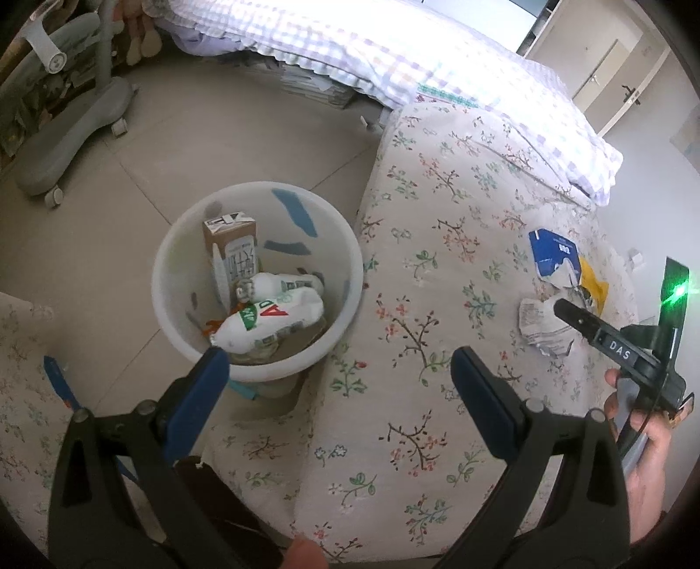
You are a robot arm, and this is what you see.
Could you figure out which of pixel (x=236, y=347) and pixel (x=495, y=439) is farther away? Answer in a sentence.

It would be pixel (x=236, y=347).

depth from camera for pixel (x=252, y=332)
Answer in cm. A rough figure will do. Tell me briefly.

23 centimeters from the camera.

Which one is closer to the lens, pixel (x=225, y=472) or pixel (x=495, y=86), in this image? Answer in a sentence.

The nearer one is pixel (x=225, y=472).

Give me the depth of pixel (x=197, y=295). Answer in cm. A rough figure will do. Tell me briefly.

About 27 centimeters.

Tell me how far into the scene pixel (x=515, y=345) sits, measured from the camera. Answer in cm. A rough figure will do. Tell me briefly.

23 centimeters from the camera.

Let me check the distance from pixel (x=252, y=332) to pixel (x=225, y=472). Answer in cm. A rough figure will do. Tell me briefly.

Just about 19 centimeters.

